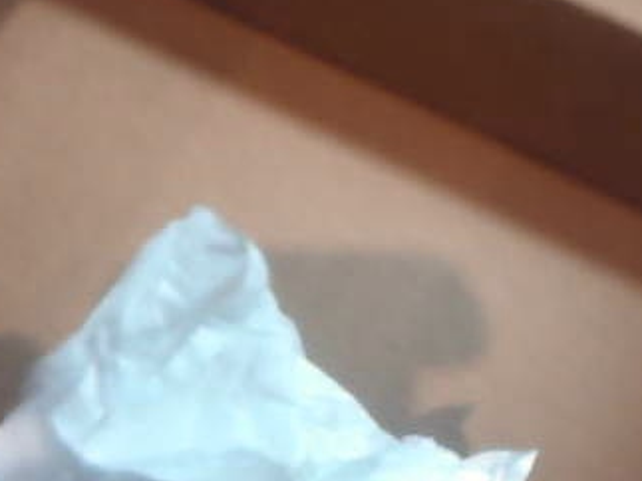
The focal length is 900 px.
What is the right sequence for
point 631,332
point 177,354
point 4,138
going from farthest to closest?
point 4,138
point 631,332
point 177,354

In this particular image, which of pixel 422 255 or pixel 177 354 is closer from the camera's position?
pixel 177 354

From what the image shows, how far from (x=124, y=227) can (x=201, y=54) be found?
0.160ft

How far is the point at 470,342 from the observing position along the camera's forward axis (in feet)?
0.674

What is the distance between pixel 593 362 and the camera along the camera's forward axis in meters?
0.203

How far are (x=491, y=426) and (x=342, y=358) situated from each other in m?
0.037

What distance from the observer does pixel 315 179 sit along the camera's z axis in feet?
0.720

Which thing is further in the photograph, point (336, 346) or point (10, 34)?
point (10, 34)

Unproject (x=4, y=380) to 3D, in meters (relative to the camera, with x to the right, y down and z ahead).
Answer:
(-0.067, 0.030, 0.206)

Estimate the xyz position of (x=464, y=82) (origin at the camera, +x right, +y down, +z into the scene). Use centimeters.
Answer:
(3.3, -3.7, 20.7)

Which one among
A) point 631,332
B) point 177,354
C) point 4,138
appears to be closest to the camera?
point 177,354

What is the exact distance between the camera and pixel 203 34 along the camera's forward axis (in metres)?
0.233

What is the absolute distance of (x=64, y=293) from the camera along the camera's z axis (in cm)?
21.2

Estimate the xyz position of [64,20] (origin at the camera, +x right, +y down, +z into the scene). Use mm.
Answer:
(-64, -55, 236)

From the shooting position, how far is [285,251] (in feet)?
0.701

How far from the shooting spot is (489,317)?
0.207 meters

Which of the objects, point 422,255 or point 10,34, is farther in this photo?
point 10,34

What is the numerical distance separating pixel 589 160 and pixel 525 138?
16 millimetres

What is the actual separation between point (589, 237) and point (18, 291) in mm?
132

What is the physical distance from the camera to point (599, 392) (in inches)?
7.89

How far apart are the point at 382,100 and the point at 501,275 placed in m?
0.054

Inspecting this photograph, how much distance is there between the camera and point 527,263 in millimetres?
211

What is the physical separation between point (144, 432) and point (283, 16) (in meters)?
0.133
